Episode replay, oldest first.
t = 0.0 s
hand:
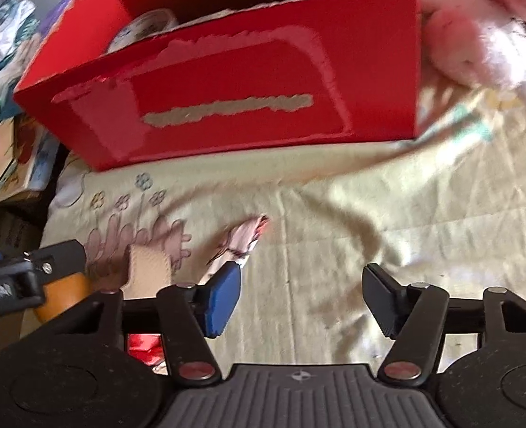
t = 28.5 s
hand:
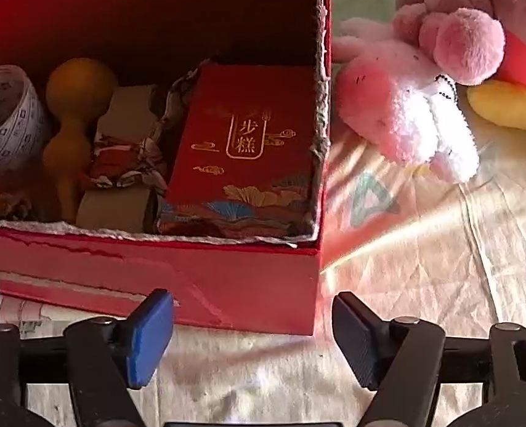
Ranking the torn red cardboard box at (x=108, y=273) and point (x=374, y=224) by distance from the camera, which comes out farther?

Point (x=374, y=224)

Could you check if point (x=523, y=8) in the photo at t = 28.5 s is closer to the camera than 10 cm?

No

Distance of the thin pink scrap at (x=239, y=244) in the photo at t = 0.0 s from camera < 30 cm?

Yes

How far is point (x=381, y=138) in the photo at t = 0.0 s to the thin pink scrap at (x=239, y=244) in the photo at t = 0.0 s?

12.6 cm

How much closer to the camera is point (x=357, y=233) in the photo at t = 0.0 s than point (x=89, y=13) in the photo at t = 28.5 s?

6.2 cm

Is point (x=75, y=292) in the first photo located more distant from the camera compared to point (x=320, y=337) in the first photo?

Yes

